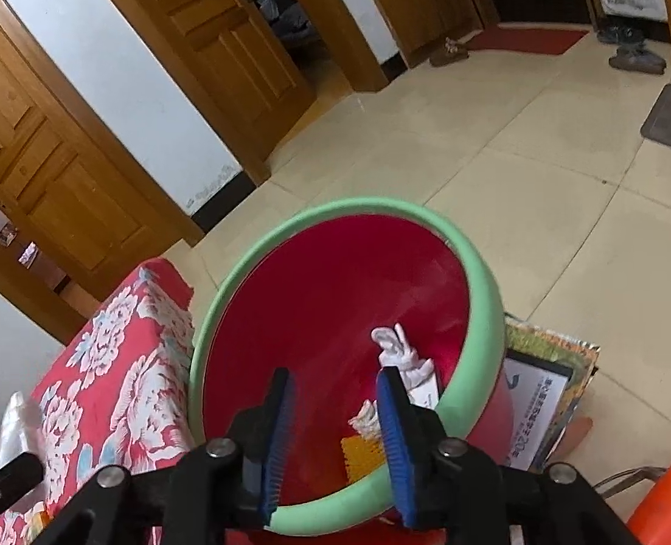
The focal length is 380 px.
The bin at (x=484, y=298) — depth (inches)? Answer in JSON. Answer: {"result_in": 7.1}
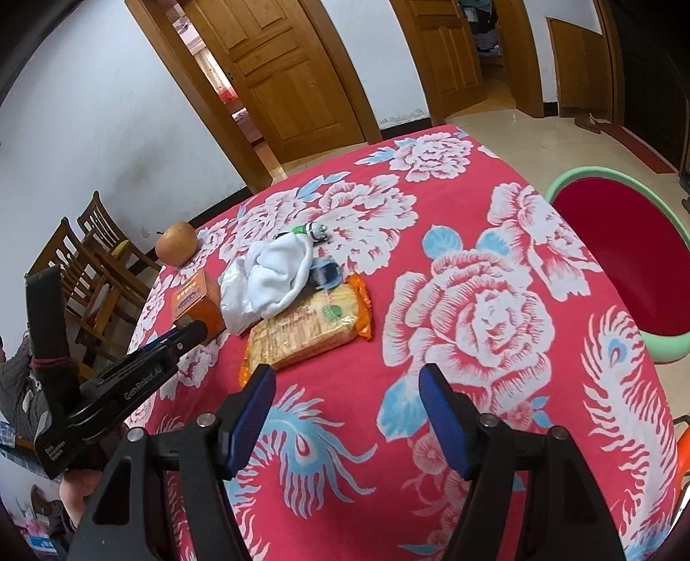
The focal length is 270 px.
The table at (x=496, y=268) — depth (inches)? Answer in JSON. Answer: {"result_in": 6.4}
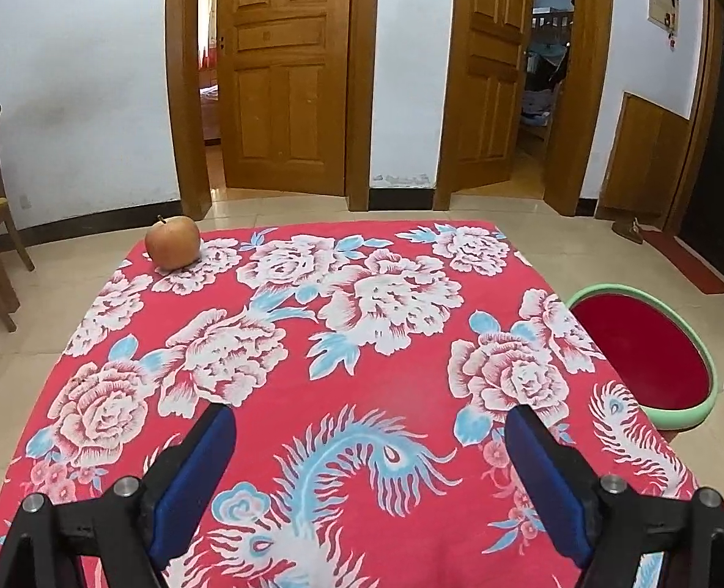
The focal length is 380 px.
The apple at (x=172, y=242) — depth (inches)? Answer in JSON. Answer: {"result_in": 15.8}
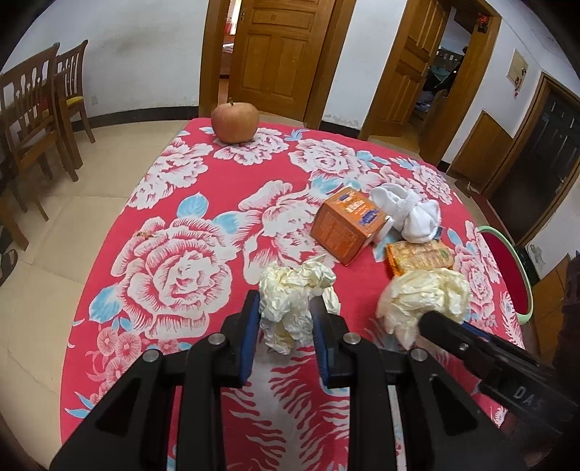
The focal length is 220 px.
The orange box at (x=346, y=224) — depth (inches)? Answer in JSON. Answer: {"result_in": 6.9}
